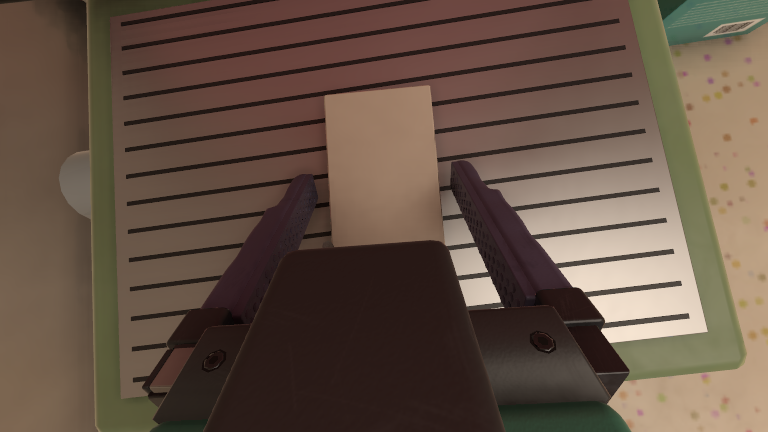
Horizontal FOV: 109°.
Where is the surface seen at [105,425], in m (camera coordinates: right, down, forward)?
(-0.189, 0.142, 0.188)

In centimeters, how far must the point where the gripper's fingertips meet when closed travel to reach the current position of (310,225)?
6.1

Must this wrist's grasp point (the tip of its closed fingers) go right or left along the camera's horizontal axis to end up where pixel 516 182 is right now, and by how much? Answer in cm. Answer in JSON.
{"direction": "right", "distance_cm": 9.0}

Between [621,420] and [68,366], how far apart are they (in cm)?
48.5

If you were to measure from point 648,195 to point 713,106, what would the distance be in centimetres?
26.8

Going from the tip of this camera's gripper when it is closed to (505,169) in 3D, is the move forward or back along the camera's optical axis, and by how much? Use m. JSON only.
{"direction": "forward", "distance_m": 0.020}

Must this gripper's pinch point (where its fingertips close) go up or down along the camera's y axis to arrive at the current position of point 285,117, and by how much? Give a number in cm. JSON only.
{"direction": "up", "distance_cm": 4.9}

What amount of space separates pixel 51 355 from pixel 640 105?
1.894ft

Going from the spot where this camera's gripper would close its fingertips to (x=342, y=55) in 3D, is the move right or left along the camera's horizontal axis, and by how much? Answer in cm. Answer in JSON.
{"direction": "left", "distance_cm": 2.9}

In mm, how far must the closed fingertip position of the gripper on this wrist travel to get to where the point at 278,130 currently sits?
90

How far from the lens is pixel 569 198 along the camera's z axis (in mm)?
183

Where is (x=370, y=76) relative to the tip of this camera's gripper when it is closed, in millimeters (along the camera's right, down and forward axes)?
(-9, -78, 31)

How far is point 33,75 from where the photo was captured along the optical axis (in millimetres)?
310

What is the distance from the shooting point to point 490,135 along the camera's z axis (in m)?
0.190

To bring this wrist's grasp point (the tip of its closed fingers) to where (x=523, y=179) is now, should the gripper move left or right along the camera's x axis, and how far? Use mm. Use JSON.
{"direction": "right", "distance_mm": 94}

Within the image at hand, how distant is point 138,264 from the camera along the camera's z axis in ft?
0.636

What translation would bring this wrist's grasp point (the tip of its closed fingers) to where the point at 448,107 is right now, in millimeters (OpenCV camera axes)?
(46, -54, 26)

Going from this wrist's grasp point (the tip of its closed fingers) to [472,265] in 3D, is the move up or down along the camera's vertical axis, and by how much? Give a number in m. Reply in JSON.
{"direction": "down", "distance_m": 0.054}

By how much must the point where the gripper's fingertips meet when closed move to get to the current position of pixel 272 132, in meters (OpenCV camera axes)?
(-0.079, -0.038, 0.031)

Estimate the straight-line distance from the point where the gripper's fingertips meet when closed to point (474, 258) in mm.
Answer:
79
